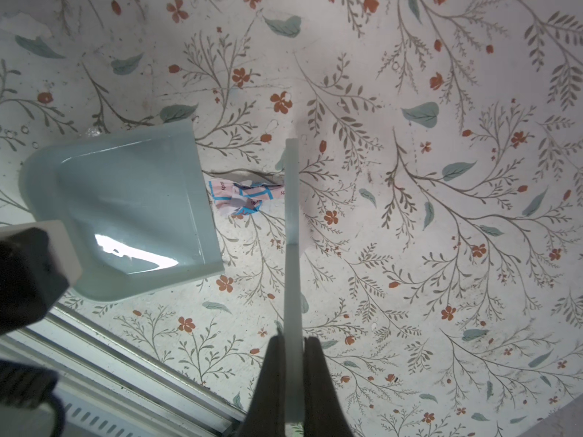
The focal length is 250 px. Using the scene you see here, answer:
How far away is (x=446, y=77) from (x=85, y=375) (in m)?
0.45

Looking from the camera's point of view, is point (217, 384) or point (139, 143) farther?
point (217, 384)

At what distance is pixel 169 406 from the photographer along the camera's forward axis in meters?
0.30

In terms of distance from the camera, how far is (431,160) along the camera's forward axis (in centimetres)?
22.1

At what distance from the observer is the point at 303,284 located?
0.25m

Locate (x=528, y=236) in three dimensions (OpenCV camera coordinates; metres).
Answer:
(0.248, 0.017, 0.252)

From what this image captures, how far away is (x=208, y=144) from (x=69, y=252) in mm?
118

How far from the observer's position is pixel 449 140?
21.6cm

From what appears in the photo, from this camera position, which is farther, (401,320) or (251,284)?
(401,320)

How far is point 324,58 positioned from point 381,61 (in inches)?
1.82

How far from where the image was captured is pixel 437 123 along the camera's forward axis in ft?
0.69

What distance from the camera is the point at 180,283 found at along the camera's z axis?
0.24m

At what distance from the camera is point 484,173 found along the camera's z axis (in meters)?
0.23

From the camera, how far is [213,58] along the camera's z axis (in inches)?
7.32

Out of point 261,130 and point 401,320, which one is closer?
point 261,130

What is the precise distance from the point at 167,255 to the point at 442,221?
27.0cm

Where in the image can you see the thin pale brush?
(291, 226)

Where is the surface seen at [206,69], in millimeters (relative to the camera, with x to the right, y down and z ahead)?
(-65, -108, 188)
